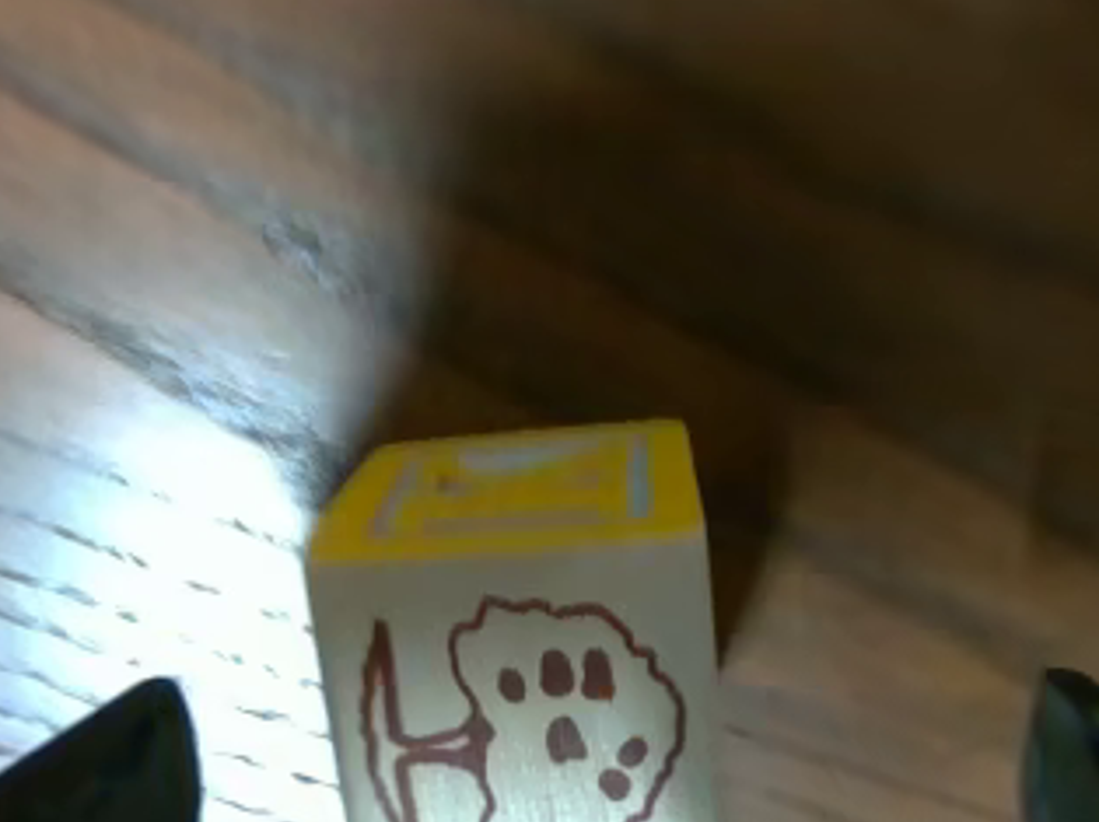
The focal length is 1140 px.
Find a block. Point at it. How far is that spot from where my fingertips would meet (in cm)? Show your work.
Where the fingertips would meet: pixel (585, 776), depth ≈ 9.5 cm
Block: pixel (509, 550), depth ≈ 8.5 cm
Ahead = object depth - fingertip depth = 8.5 - 9.5 = -1.0 cm
Right of the fingertips ≈ -0.6 cm
Down from the fingertips ≈ -2.1 cm
Distance = √(ahead² + right² + down²) = √((-1.0)² + (-0.6)² + (-2.1)²) = 2.4 cm
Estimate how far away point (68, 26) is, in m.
0.105
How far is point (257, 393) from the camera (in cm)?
11.2
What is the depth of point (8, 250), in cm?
10.9
